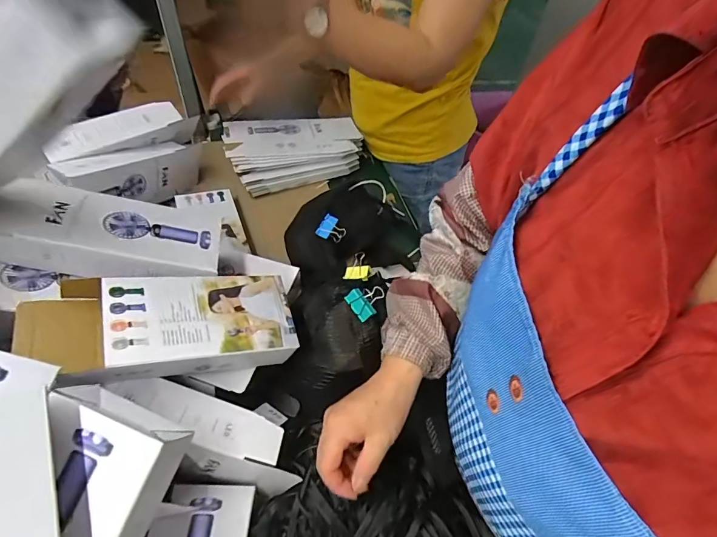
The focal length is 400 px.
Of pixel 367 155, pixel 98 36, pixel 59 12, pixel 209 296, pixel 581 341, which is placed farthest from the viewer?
pixel 367 155

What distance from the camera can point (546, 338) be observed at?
0.245 m

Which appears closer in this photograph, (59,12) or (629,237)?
(629,237)

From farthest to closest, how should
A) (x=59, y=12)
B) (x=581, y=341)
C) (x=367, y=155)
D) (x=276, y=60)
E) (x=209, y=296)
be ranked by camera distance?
1. (x=367, y=155)
2. (x=276, y=60)
3. (x=209, y=296)
4. (x=59, y=12)
5. (x=581, y=341)

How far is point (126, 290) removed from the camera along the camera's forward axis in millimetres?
398

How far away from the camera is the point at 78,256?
418mm

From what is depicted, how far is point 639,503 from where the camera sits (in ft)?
0.638

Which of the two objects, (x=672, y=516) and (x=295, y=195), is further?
(x=295, y=195)

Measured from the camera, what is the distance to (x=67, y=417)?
0.958ft

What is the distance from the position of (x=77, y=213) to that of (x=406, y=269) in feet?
1.674

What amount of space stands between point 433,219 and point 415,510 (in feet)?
0.979

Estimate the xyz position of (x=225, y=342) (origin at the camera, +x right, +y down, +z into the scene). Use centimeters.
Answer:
(-13.8, 7.6, 41.5)

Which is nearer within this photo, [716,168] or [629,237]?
[716,168]

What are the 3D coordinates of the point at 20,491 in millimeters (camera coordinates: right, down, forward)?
(-204, 135, 242)

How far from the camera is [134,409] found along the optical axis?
340 mm

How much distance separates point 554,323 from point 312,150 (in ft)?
2.287

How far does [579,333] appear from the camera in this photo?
0.226 m

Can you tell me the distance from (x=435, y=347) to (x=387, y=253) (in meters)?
0.391

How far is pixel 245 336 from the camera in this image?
16.97 inches

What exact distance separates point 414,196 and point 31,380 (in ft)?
2.525

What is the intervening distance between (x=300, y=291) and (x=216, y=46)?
0.755m

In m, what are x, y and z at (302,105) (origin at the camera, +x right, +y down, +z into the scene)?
(-0.155, -0.456, 1.119)

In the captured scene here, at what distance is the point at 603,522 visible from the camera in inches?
8.11
